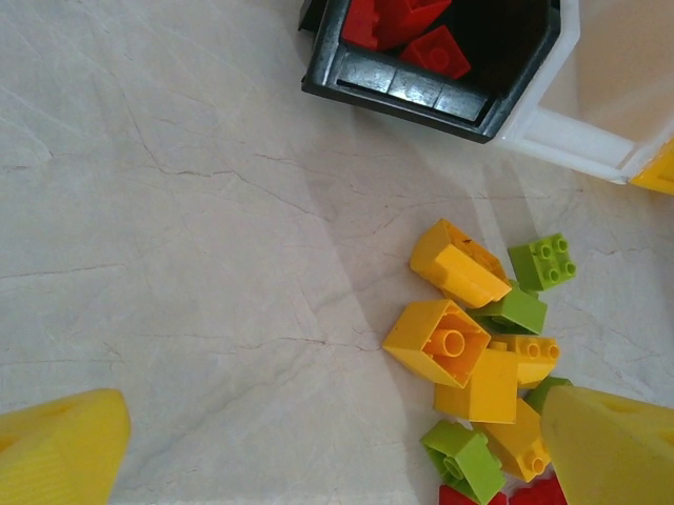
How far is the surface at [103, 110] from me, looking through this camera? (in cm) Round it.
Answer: 20 cm
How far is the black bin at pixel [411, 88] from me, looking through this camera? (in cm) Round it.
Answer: 22 cm
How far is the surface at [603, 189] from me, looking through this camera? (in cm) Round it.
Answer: 32 cm
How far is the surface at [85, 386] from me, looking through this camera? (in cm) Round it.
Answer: 18 cm
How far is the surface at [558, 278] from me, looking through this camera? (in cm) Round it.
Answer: 26 cm
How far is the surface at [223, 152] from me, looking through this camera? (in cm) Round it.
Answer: 22 cm
